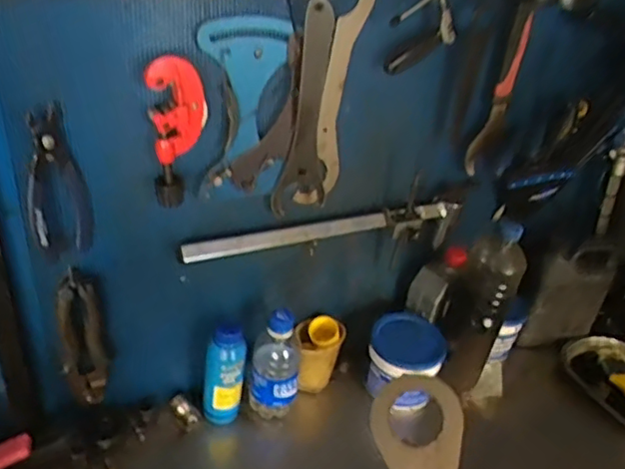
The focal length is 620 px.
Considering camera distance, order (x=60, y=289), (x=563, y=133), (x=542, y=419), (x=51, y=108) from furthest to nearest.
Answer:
(x=542, y=419)
(x=563, y=133)
(x=60, y=289)
(x=51, y=108)

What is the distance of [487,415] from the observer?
0.893 metres

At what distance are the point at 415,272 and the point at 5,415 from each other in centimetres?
54.9

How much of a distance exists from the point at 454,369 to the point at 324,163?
384mm

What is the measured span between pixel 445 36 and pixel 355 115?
134mm

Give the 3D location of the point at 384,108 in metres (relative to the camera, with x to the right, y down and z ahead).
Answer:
(0.086, -0.151, 0.739)

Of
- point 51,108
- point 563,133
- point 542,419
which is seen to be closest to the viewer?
point 51,108

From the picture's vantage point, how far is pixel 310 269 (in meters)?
0.805

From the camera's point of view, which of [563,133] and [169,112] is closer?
[169,112]

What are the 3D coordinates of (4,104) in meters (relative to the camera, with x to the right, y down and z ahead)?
(-0.273, -0.115, 0.548)

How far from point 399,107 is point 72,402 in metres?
0.526

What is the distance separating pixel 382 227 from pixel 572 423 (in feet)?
1.305

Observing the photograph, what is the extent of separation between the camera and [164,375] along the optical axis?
0.824 meters

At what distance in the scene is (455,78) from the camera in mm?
773

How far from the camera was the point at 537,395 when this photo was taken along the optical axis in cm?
89.6

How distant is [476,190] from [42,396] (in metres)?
0.610

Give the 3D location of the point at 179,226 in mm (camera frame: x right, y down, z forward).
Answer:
(-146, -9, 676)

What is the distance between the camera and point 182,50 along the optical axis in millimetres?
584

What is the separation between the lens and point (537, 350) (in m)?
0.958

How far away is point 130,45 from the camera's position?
0.566 meters

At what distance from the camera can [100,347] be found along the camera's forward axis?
2.291ft

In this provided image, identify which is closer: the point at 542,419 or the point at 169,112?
the point at 169,112
